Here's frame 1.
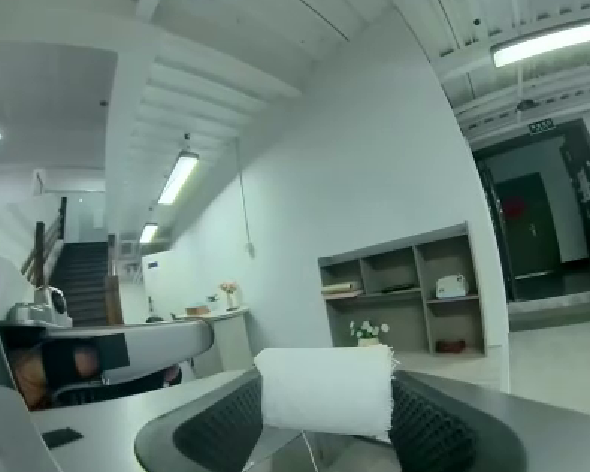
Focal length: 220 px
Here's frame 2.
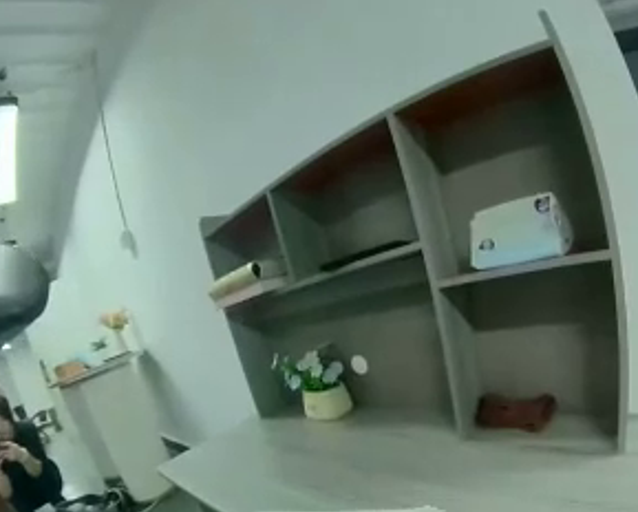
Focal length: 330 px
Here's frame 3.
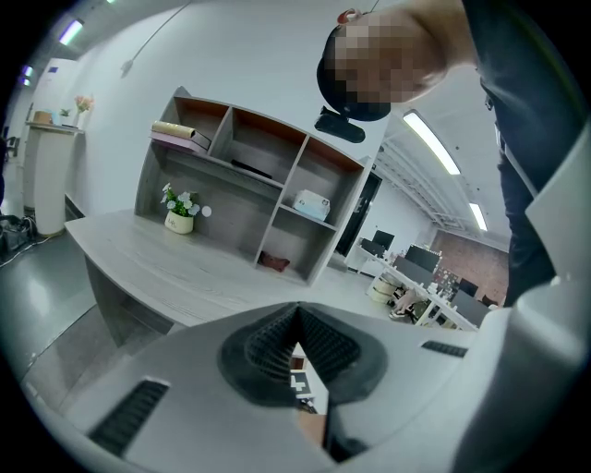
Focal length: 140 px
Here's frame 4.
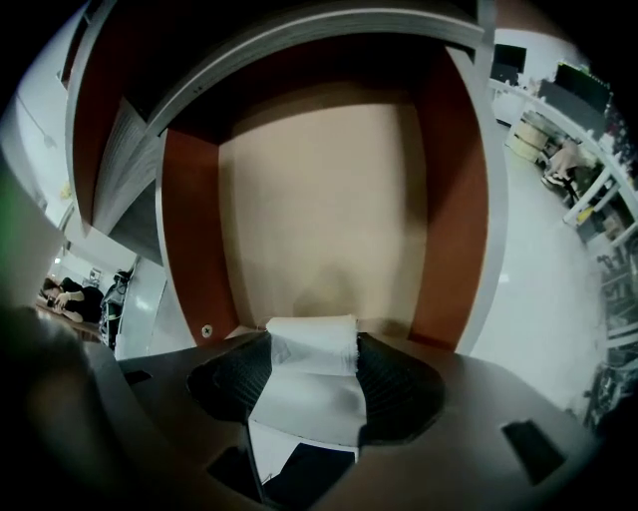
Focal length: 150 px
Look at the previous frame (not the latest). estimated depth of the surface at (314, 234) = 0.63m
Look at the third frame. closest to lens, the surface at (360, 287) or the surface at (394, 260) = the surface at (394, 260)
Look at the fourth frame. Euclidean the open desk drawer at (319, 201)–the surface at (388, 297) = 0.08m
